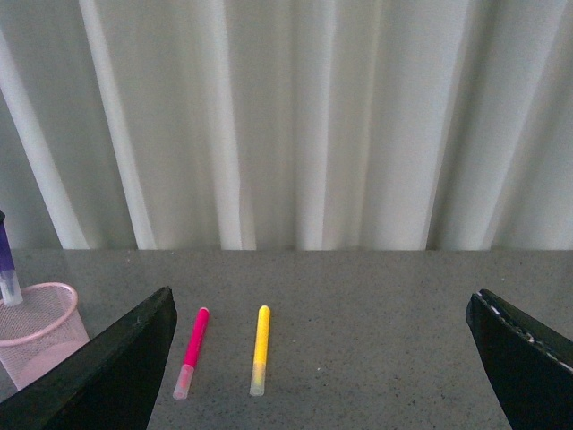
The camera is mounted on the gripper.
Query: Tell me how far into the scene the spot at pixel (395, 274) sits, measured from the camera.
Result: 58.7cm
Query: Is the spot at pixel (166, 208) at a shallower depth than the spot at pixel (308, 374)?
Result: No
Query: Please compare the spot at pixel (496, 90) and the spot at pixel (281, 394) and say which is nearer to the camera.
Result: The spot at pixel (281, 394)
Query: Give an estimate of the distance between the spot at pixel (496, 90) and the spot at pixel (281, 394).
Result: 52.6cm
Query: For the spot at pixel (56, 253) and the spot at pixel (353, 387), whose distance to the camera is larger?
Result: The spot at pixel (56, 253)
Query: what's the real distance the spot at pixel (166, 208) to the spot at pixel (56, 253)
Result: 22.4cm
